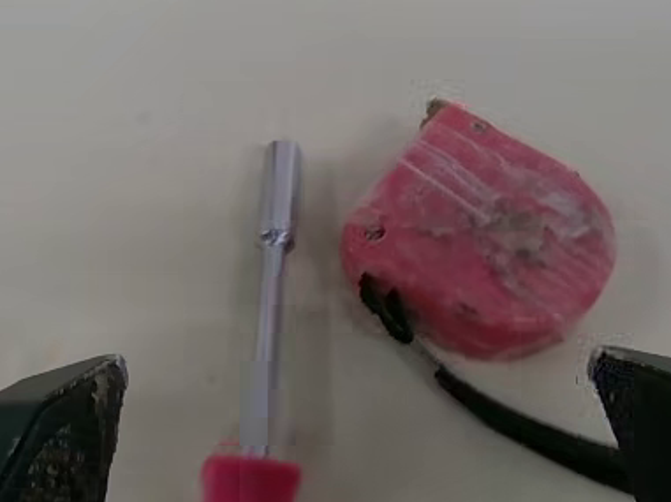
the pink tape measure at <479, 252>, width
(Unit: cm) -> 5
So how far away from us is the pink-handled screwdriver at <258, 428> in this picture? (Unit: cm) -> 14
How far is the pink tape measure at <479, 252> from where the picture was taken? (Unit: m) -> 0.15
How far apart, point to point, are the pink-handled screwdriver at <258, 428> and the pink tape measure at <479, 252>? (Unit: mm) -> 63
